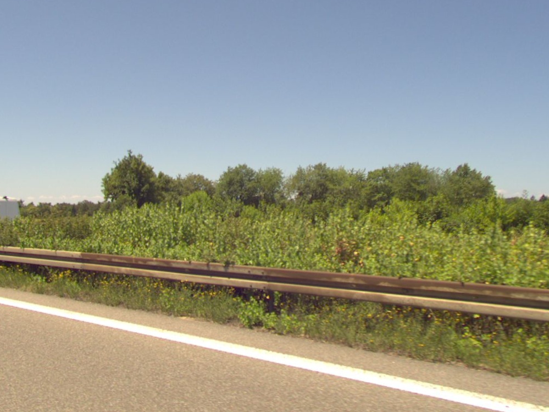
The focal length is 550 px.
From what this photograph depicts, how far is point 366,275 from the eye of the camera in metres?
7.15

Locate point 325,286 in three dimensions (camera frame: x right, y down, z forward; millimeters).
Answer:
(583, 936, 6750)

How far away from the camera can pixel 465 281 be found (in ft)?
19.7

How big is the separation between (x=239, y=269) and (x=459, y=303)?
9.00ft

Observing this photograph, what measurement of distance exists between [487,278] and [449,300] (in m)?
0.50

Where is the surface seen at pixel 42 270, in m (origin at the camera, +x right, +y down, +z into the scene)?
(-5.01, 1.35, 11.30)

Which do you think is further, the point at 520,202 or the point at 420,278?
the point at 520,202

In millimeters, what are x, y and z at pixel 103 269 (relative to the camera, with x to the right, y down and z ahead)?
(-2902, 1053, 8998)

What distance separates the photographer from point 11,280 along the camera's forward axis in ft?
35.1

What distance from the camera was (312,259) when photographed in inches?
295

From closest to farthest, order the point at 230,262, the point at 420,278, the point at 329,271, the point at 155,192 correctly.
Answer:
1. the point at 420,278
2. the point at 329,271
3. the point at 230,262
4. the point at 155,192

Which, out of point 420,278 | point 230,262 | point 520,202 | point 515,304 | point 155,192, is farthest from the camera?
point 155,192

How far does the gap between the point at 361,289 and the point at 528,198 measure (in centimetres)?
2908

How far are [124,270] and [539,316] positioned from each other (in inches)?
231

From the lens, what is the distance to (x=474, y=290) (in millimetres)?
5782

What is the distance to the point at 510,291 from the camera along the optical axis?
5628mm

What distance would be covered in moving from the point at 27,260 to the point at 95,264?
80.9 inches

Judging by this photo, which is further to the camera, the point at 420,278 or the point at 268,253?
the point at 268,253

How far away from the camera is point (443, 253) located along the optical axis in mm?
7303

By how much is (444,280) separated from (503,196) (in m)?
27.9

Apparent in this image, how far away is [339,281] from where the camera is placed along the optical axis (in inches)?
261

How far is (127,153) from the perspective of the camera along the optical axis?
208 ft

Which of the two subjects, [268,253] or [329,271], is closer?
[329,271]
